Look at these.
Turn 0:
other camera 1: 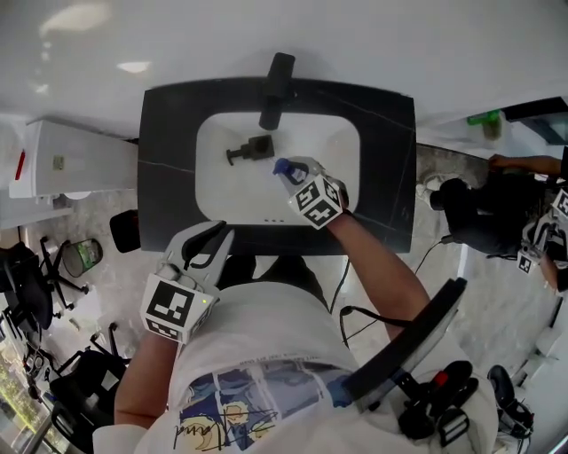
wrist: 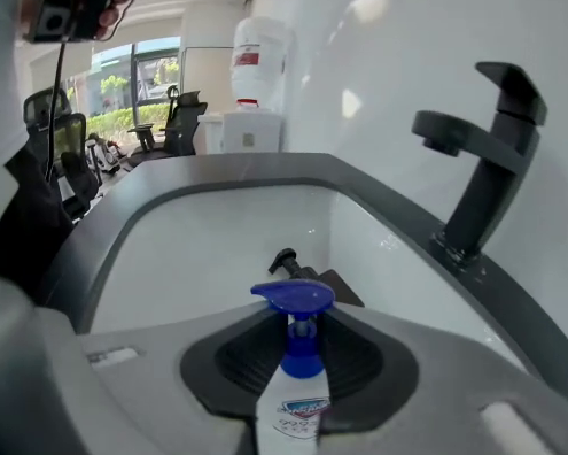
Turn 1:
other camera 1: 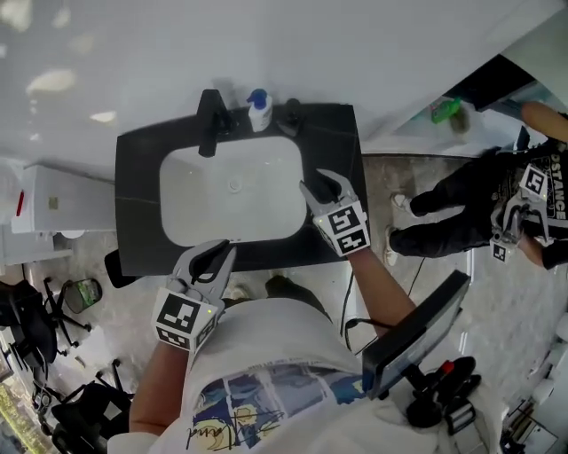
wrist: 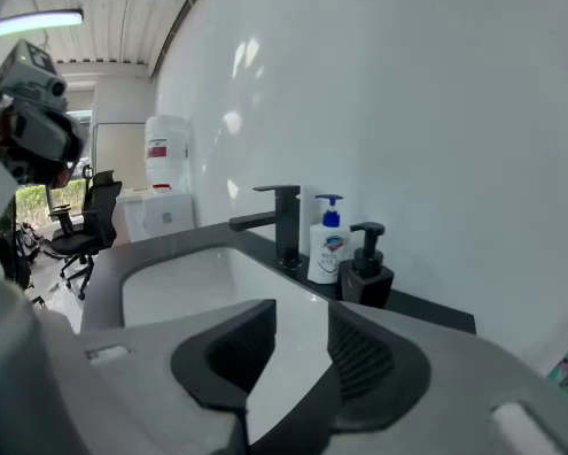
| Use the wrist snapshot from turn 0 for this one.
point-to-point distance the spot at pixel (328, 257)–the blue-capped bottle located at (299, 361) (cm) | 20.1 |
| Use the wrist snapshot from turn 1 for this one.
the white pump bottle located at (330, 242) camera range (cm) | 29.2 |
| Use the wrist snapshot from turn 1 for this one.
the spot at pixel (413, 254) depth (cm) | 25.8 |
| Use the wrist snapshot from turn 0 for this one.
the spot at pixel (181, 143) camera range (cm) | 150.0 |
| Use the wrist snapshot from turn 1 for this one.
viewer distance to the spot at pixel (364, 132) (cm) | 27.1 |
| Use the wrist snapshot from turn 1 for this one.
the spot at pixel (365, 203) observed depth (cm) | 30.6 |
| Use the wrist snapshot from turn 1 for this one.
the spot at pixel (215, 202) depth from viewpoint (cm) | 78.9 |
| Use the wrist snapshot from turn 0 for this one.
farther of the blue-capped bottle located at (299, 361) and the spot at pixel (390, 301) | spot at pixel (390, 301) |
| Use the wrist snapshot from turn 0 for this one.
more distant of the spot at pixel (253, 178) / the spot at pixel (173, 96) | spot at pixel (173, 96) |
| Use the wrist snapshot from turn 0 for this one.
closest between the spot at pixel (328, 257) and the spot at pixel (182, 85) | spot at pixel (328, 257) |
